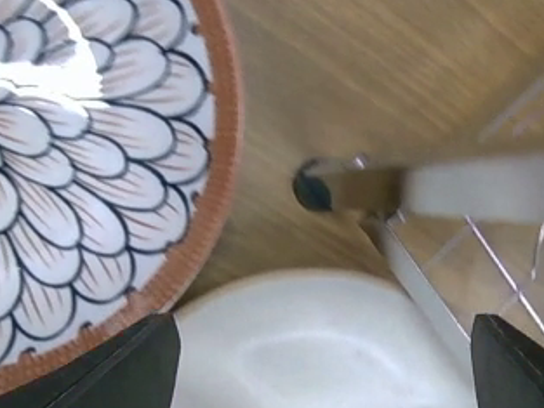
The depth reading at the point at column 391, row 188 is 8.6 inches.
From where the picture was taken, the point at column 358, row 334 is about 11.1 inches away.
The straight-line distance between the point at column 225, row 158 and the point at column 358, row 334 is 3.6 inches.
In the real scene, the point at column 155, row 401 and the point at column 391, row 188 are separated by 4.3 inches, point to point.
